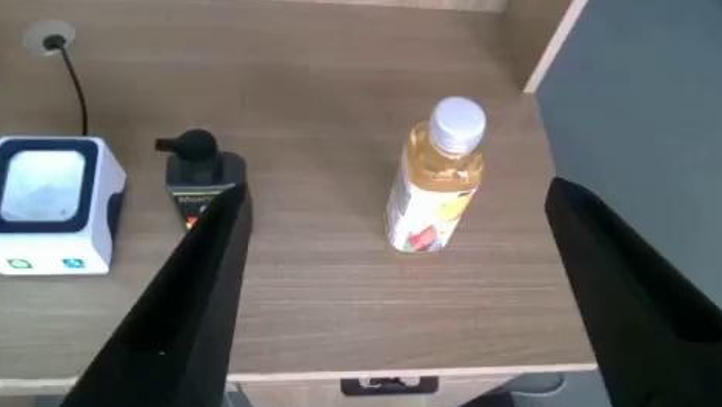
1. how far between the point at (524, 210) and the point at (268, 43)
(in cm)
Roughly 35.7 cm.
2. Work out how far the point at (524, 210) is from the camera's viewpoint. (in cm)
The camera is 56.0 cm from the point at (524, 210).
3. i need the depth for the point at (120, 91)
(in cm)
I'd say 55.0 cm.
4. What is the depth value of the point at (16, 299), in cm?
Estimated at 43.2 cm.
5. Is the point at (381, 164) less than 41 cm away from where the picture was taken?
no
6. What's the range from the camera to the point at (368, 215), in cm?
Roughly 52.6 cm from the viewpoint.
